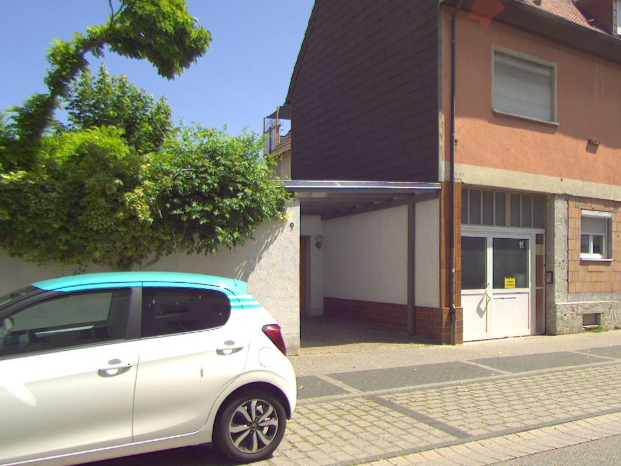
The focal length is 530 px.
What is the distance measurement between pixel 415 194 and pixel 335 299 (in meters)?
4.25

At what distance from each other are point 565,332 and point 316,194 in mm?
6442

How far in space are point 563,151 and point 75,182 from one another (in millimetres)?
10569

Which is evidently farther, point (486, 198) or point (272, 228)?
point (486, 198)

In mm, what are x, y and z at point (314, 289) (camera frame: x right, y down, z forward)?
(145, 1534, 14904)

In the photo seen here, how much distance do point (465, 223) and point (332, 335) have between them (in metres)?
3.73

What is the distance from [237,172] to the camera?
812cm

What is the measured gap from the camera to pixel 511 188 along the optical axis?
12.0m

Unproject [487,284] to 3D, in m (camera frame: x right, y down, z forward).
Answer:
(3.98, 1.10, 11.59)

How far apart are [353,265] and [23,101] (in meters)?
7.94

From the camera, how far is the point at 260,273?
894 cm

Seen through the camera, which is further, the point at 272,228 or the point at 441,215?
the point at 441,215

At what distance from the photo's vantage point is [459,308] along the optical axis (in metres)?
11.2

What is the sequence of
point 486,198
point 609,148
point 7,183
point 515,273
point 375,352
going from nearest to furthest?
point 7,183 < point 375,352 < point 486,198 < point 515,273 < point 609,148

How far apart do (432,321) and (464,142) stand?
3.67 meters

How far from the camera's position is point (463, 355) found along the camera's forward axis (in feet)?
28.8

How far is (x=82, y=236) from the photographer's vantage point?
7542 millimetres

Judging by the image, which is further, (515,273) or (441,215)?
(515,273)

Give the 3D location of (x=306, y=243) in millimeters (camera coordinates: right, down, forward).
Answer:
(-86, 283, 14879)

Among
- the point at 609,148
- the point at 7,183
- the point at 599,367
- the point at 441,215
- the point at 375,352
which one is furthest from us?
the point at 609,148

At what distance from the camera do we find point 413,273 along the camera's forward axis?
11221mm

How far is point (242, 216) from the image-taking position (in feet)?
28.4

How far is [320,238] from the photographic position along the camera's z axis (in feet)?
49.3
